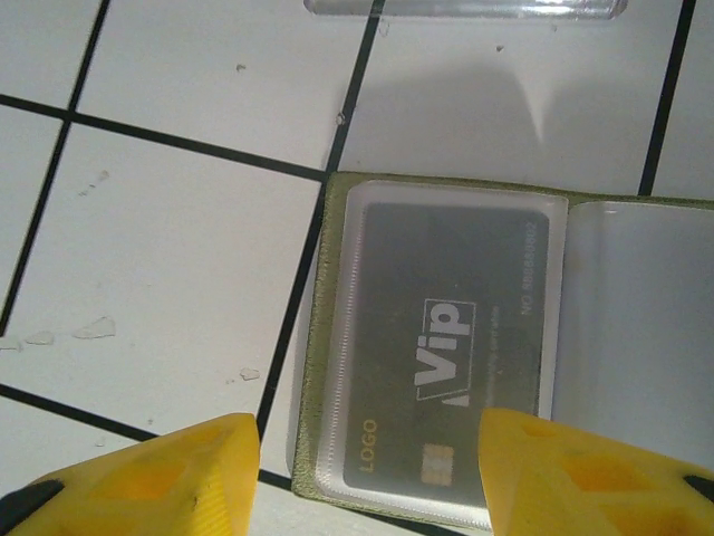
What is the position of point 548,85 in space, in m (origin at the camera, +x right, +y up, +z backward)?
(0.063, 0.062, -0.144)

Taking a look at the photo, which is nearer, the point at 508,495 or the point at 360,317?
the point at 508,495

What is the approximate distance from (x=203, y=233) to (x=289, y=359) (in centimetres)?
5.2

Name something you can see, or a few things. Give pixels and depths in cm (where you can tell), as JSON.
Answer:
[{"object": "clear box", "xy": [457, 7]}, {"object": "open wallet", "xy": [636, 313], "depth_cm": 13.2}, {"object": "white tiled counter", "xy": [167, 223], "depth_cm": 15.2}]

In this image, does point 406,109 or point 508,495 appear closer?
point 508,495

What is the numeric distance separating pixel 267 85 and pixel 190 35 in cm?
3.6

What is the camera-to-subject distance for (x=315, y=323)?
14.2 centimetres

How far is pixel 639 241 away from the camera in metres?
0.133

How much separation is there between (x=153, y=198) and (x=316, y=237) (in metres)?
0.060

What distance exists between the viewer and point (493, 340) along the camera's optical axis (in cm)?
12.9

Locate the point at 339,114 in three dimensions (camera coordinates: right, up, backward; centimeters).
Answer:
(-0.6, 5.4, -15.0)

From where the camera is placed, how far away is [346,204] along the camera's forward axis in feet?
0.467

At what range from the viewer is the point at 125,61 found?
159mm

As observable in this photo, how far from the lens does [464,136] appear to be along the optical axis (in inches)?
5.72

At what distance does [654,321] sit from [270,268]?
0.397ft

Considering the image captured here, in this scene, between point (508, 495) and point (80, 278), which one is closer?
point (508, 495)

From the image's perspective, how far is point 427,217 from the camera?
137 mm

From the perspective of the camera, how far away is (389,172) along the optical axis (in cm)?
14.6
